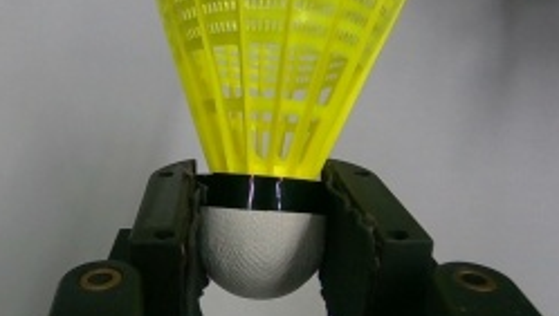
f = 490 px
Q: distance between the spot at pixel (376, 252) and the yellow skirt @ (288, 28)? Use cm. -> 3.4
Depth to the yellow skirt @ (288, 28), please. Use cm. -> 7.3
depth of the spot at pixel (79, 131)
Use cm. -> 22.5
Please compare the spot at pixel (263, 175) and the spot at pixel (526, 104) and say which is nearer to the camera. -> spot at pixel (263, 175)
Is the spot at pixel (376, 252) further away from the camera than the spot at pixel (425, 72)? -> Nope.
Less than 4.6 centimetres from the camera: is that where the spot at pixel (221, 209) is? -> Nope.
